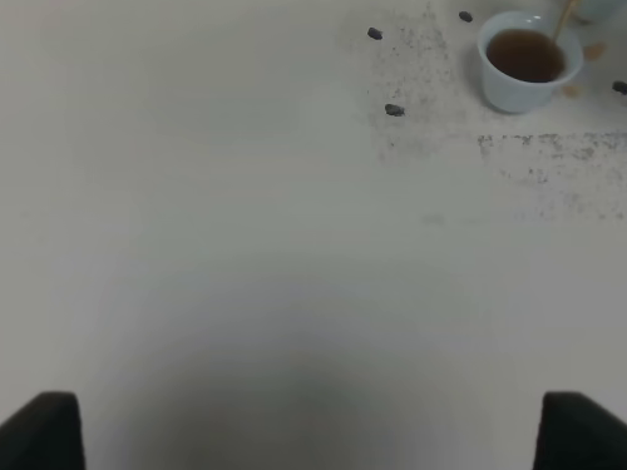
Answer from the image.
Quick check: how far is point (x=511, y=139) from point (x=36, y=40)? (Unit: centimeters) 27.3 centimeters.
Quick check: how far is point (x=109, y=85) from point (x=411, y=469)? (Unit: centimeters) 25.7 centimeters.
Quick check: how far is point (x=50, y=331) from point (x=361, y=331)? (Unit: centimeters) 13.9 centimeters.
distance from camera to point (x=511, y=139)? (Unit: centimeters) 42.2 centimeters.
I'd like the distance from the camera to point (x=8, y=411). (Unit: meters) 0.313 meters.
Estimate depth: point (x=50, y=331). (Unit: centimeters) 33.6 centimeters.
